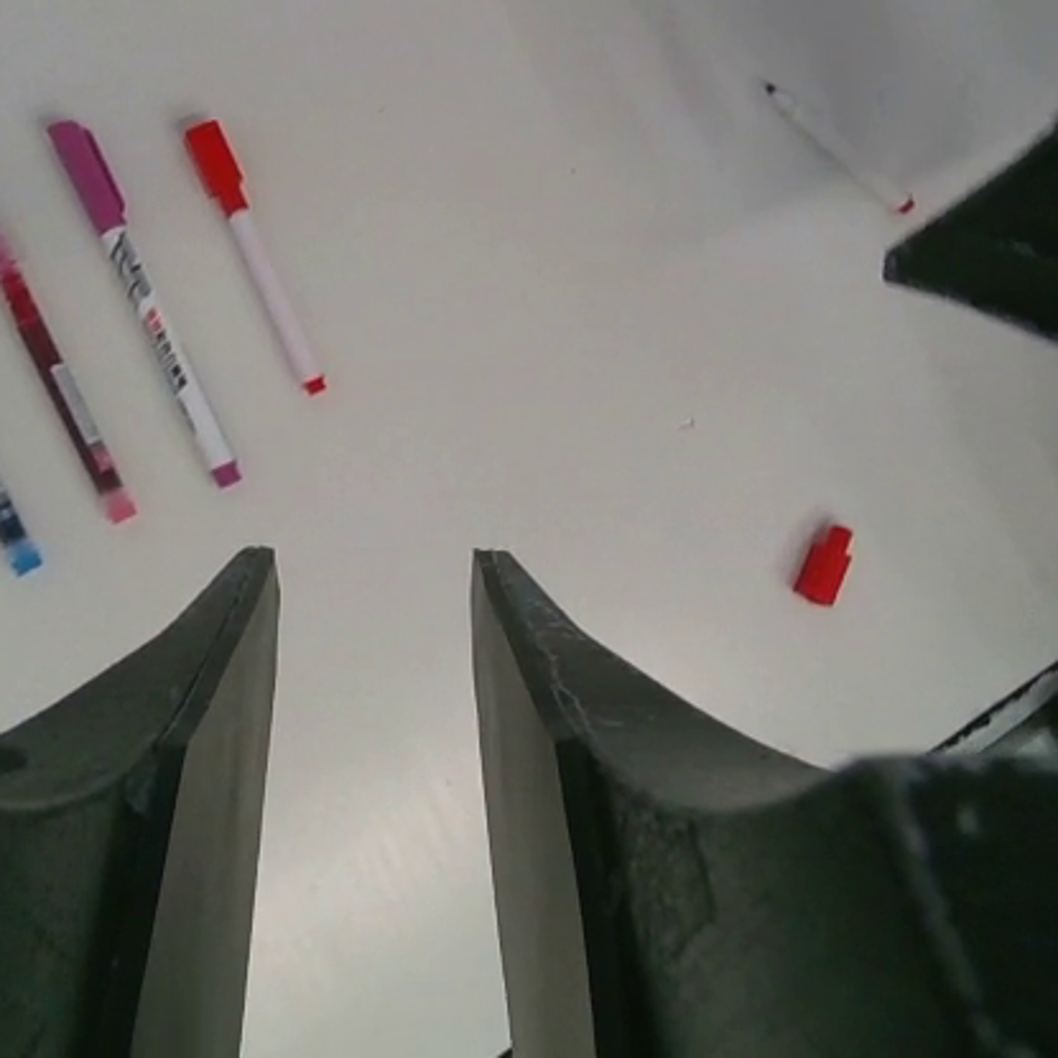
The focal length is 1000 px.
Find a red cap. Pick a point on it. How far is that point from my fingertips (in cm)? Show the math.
Where the fingertips would meet: at (367, 572), depth ≈ 14.9 cm
Red cap: at (207, 146), depth ≈ 36.1 cm
Forward = object depth - fingertip depth = 36.1 - 14.9 = 21.2 cm
Right of the fingertips ≈ -6.1 cm
Down from the fingertips ≈ -12.8 cm
Total distance = √(forward² + right² + down²) = √(21.2² + (-6.1)² + (-12.8)²) = 25.5 cm
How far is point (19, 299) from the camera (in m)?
0.342
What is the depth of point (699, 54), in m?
0.426
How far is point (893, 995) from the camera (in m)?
0.035
